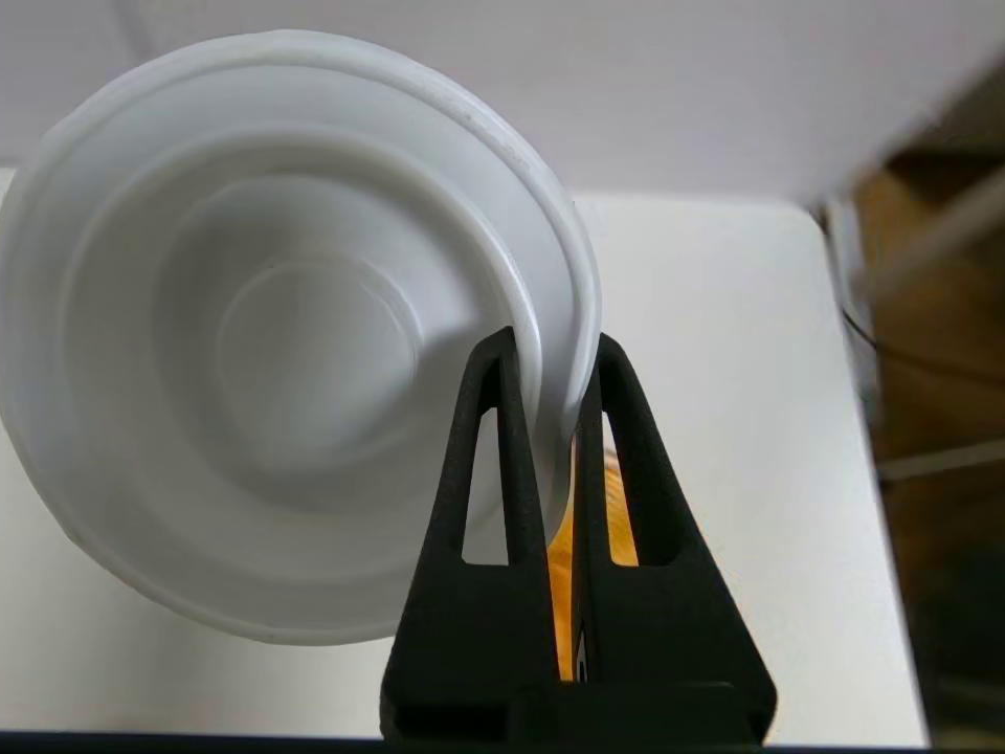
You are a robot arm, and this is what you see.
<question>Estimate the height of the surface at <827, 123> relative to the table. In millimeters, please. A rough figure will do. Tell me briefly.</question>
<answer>It's 77 mm up.</answer>
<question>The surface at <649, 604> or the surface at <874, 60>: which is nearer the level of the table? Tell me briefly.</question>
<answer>It's the surface at <874, 60>.</answer>
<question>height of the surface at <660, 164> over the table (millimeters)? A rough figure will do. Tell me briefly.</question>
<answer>Its height is 32 mm.</answer>
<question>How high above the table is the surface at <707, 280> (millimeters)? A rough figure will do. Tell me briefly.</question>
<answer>Its height is 0 mm.</answer>
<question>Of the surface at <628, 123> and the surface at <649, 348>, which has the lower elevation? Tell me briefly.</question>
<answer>It's the surface at <649, 348>.</answer>
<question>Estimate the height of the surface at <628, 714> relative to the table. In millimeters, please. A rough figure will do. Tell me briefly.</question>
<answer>Its height is 305 mm.</answer>
